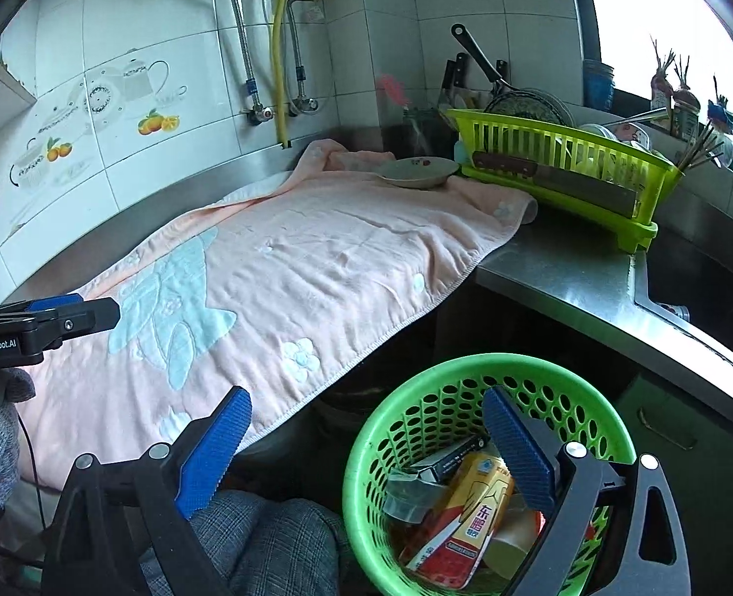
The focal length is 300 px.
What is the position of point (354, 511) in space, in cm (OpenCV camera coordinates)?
(-0.8, 15.7, 18.2)

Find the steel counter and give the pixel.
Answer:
(562, 266)

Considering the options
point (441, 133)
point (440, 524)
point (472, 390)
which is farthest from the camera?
point (441, 133)

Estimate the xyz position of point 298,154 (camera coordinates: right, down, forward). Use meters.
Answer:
(-0.178, -0.381, 0.724)

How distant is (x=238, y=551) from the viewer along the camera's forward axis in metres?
0.228

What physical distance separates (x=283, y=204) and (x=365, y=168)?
0.248m

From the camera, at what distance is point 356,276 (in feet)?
1.168

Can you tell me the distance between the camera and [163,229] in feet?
1.743

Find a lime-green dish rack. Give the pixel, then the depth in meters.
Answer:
(578, 133), 0.324 meters

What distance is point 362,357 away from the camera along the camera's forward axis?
1.077 ft

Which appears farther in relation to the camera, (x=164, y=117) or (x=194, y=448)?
(x=164, y=117)

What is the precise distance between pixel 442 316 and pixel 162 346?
43.0 centimetres

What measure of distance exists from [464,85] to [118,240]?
0.957 m

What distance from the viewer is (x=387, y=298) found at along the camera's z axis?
34.5 centimetres

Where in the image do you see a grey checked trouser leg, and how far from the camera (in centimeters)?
[248,541], 23.9 centimeters

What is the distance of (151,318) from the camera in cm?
34.4

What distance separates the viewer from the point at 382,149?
2.359ft

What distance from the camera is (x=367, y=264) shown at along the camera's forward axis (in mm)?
375

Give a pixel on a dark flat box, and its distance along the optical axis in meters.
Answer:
(446, 457), 0.284 meters

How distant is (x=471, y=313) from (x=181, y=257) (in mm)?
532

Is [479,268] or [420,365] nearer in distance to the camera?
[479,268]

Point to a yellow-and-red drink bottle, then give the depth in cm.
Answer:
[464, 516], 20.6 cm

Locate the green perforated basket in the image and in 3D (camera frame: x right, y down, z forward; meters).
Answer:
(464, 379), at (0.100, 0.083, 0.289)
